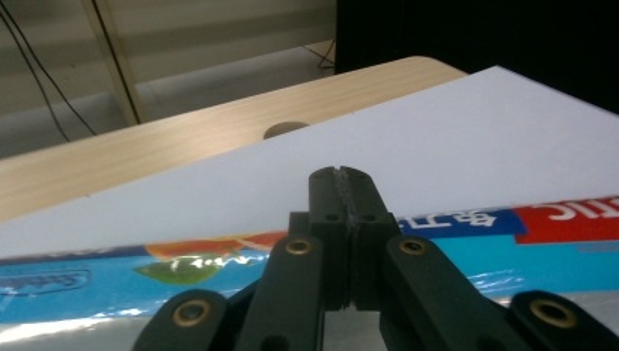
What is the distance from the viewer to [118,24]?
1092 millimetres

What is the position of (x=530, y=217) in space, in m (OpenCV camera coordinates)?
(0.067, 0.013, 0.100)

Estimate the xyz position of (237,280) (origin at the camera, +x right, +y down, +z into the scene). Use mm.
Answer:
(-19, 28, 85)

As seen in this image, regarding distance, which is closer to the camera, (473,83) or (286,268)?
(286,268)

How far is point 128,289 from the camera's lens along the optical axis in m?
0.083

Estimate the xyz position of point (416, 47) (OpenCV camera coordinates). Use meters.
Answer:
(0.339, -0.406, 1.034)

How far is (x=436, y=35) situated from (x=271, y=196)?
954mm

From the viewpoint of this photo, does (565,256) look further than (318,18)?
No

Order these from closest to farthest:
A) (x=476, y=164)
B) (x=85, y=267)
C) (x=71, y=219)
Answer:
(x=85, y=267)
(x=71, y=219)
(x=476, y=164)

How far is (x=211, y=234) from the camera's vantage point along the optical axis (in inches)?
6.82

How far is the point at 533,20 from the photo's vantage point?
2.420 ft

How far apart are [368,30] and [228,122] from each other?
0.972 meters

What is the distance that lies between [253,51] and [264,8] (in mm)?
185

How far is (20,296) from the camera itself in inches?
3.21

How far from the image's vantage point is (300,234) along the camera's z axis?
75 millimetres

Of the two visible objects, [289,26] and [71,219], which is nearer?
[71,219]

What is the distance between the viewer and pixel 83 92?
114.2cm

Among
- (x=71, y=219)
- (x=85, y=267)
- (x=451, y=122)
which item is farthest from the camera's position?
(x=451, y=122)

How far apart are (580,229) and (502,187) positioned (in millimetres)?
123

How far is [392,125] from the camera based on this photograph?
26.2 centimetres

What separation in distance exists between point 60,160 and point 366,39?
3.524 feet

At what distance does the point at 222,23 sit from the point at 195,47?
0.146m

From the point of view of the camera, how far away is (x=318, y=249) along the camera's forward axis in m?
0.070
